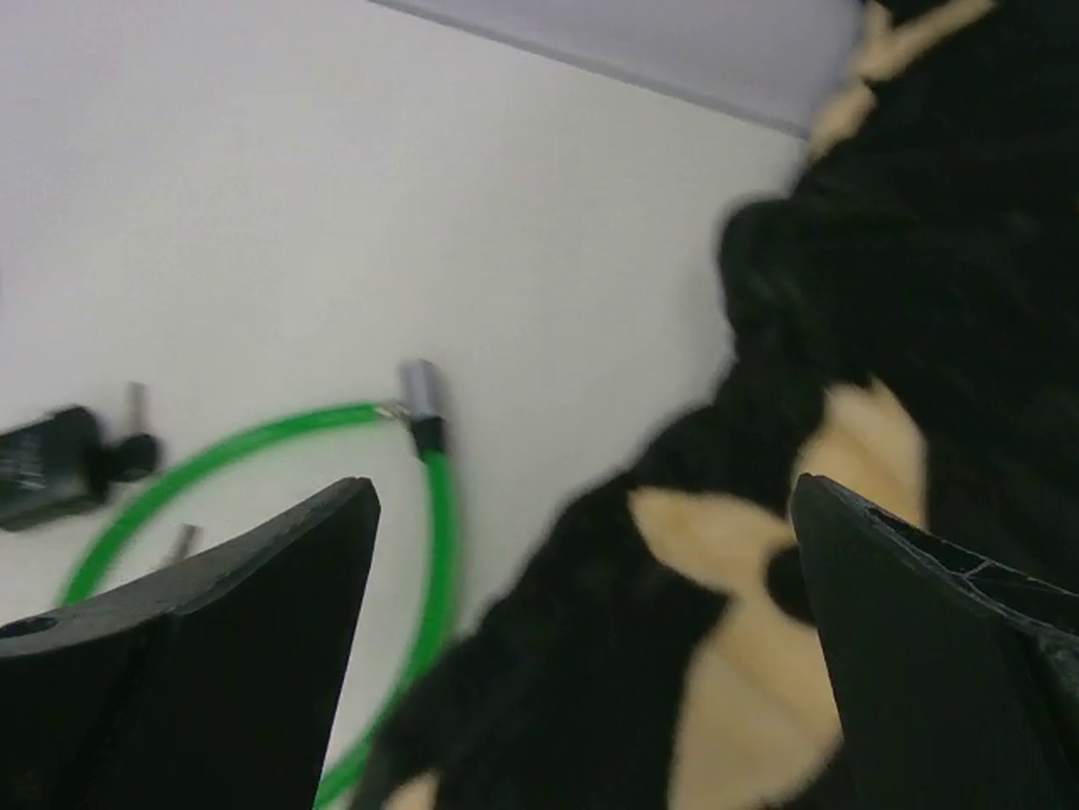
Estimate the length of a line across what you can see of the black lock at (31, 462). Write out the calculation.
Actual span ≈ 5.2 cm
Edge pixels: (20, 427), (51, 520)
Span in the image = √((51 − 20)² + (520 − 427)²) = 98 px
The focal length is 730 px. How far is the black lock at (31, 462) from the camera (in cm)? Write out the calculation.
Distance = focal length × actual span / span in the image = 730 × 5.2 / 98 = 38.7 cm
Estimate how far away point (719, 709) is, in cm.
21.0
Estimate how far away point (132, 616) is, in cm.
7.8
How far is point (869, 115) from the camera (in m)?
0.38
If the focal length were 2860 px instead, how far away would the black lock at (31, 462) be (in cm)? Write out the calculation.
Distance = focal length × actual span / span in the image = 2860 × 5.2 / 98 = 151.8 cm
